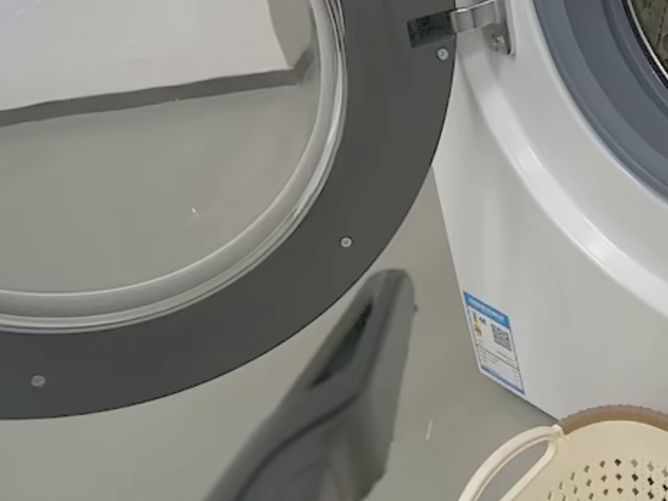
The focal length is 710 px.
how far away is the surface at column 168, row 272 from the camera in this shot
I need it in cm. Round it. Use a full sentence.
From the viewpoint of this photo, the surface at column 168, row 272 is 50 centimetres away.
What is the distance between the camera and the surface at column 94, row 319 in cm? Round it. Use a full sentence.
The scene depth at the surface at column 94, row 319 is 50 centimetres.
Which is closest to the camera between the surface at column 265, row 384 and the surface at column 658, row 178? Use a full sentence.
Of the surface at column 265, row 384 and the surface at column 658, row 178, the lower depth value goes to the surface at column 658, row 178.
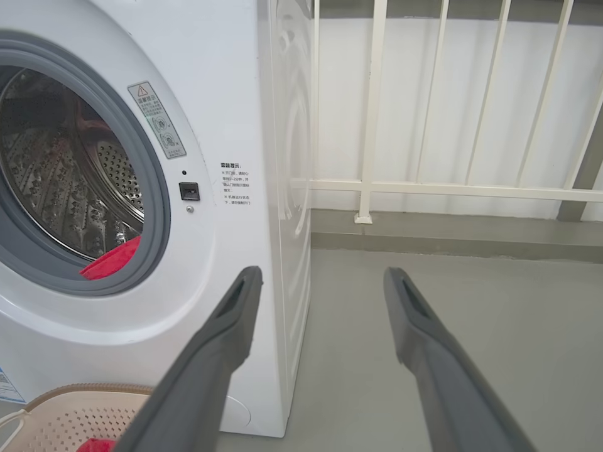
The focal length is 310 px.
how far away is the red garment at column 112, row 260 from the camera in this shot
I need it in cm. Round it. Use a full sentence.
From the viewpoint of this photo, the red garment at column 112, row 260 is 46 centimetres away.
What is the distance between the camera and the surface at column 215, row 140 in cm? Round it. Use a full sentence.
The scene depth at the surface at column 215, row 140 is 33 centimetres.
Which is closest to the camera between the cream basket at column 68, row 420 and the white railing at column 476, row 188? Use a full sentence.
Of the cream basket at column 68, row 420 and the white railing at column 476, row 188, the lower depth value goes to the cream basket.
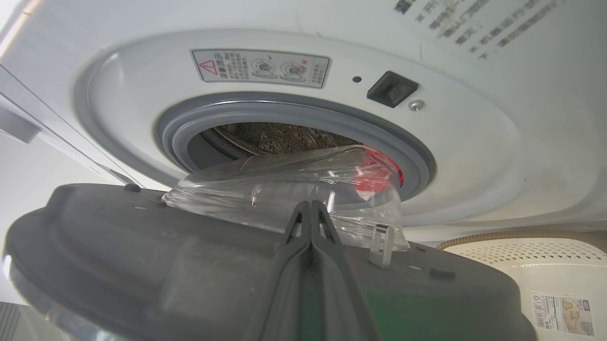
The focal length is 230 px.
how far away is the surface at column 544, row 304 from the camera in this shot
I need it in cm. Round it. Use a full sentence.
From the viewpoint of this photo, the surface at column 544, row 304 is 37 centimetres away.
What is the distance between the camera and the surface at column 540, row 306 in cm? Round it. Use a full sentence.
The scene depth at the surface at column 540, row 306 is 37 centimetres.
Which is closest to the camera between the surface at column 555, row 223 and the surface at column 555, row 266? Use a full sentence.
Of the surface at column 555, row 223 and the surface at column 555, row 266, the lower depth value goes to the surface at column 555, row 223.
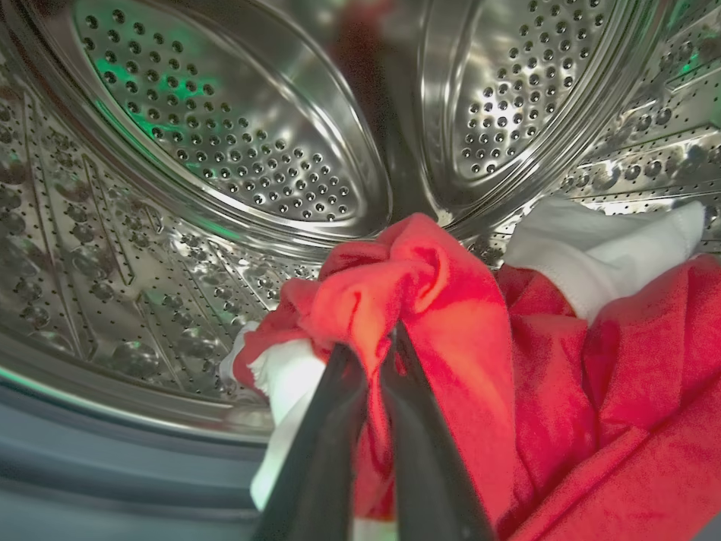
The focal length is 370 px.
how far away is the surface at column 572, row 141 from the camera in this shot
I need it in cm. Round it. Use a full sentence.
From the viewpoint of this photo, the surface at column 572, row 141 is 35 centimetres away.
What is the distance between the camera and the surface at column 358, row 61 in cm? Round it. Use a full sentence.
The scene depth at the surface at column 358, row 61 is 33 centimetres.
